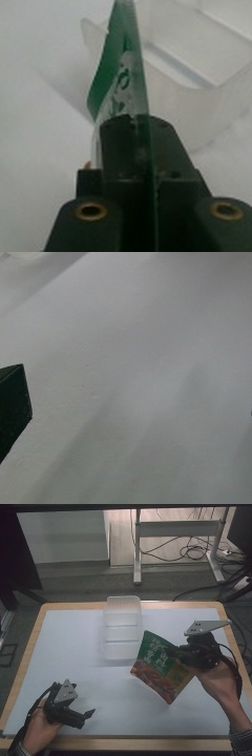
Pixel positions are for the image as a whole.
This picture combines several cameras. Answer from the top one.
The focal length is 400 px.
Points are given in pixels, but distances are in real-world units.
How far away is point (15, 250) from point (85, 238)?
0.252m

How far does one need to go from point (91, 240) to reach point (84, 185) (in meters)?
0.028

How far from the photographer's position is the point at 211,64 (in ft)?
1.229

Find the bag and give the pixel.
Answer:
(120, 44)

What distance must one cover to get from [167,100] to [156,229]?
216 mm

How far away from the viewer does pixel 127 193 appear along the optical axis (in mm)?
81

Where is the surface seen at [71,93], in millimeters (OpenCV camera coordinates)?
(-53, -32, 381)

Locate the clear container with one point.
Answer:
(236, 35)

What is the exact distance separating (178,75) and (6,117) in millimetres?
171

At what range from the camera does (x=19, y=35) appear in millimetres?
431

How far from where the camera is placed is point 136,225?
0.269 feet

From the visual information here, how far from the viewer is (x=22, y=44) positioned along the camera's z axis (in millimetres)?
423

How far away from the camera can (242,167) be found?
0.330m

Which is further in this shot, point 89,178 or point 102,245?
point 89,178

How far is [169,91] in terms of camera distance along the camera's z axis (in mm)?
278

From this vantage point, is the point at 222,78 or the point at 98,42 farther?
the point at 222,78

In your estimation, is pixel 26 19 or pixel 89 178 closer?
pixel 89 178

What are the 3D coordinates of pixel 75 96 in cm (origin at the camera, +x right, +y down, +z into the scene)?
(-4.9, -2.8, 37.8)

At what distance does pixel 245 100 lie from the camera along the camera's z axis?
0.336 meters
